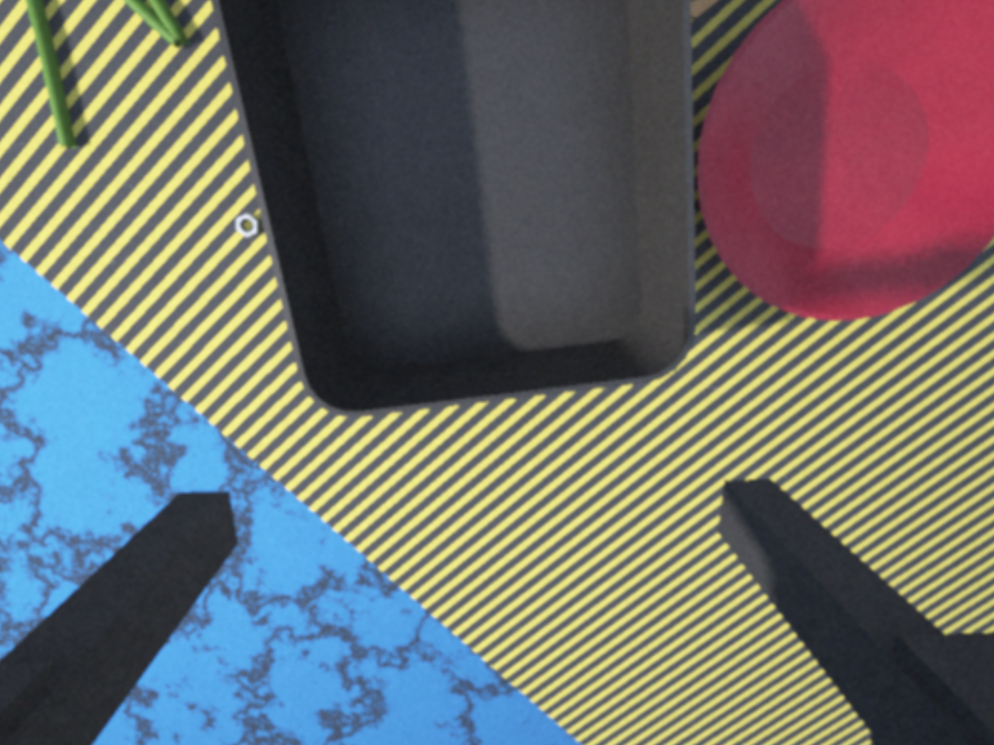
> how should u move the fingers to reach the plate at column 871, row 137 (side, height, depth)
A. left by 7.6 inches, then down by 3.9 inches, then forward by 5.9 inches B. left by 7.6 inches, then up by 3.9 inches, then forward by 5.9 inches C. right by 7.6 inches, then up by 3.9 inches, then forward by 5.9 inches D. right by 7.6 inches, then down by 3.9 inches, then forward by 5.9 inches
C
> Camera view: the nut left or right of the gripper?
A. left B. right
A
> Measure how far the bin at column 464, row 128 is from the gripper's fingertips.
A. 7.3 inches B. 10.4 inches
A
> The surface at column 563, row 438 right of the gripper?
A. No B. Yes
B
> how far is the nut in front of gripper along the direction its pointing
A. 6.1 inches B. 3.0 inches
A
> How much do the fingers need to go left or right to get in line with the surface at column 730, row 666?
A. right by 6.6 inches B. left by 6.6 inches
A
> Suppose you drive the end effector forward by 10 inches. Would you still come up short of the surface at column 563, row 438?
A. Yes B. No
B
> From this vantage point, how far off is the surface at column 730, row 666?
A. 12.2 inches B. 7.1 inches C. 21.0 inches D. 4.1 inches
A
